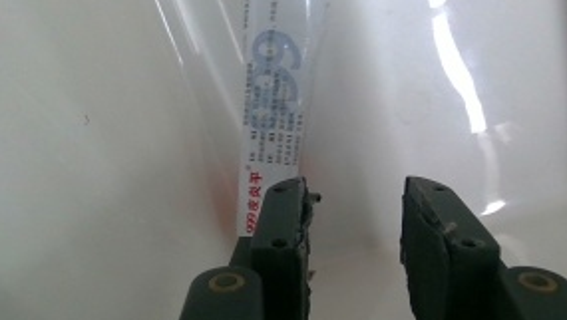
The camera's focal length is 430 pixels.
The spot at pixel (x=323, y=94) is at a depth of 15.7cm.
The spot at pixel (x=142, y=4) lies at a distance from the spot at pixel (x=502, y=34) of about 12.3cm.
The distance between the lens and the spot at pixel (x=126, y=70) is 15.3cm.
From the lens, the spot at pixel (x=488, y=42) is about 14.5cm away.
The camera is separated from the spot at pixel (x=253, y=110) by 15.2cm.
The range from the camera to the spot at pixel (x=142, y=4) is 15.5cm.
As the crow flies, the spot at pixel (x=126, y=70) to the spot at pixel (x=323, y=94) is 6.7cm.
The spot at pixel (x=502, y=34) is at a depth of 14.4cm.
